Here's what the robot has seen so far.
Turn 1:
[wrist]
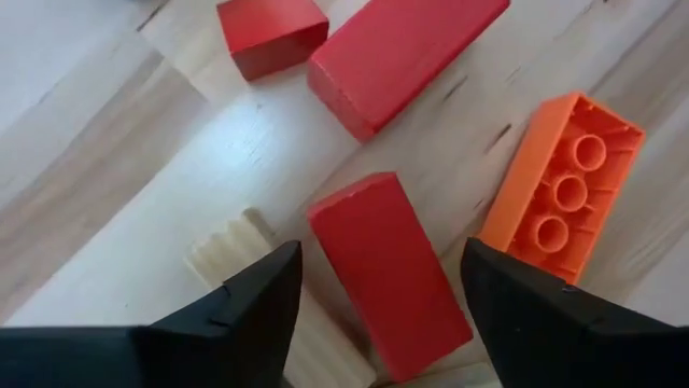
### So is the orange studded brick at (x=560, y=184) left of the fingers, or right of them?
right

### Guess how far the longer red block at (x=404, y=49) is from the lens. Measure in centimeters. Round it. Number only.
10

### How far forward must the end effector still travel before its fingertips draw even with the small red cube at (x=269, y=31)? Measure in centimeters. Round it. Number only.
2

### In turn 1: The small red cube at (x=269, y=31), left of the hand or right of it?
left

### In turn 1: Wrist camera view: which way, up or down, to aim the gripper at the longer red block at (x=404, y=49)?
up

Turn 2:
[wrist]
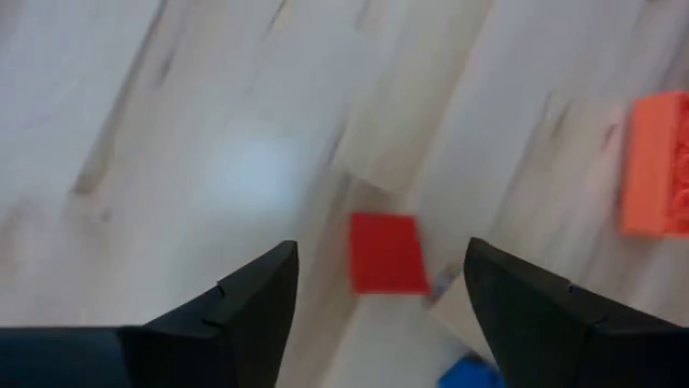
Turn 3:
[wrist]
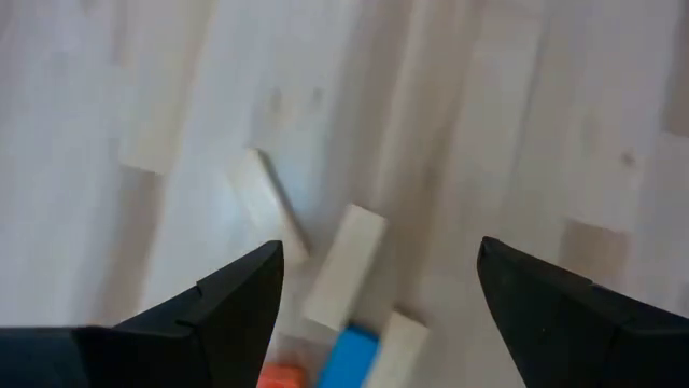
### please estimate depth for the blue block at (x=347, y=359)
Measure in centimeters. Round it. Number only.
21

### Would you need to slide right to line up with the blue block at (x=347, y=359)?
no

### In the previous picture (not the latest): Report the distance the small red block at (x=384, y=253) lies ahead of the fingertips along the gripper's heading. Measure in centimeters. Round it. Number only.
4

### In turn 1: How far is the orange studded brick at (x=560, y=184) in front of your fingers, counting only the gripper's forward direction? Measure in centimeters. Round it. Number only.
2

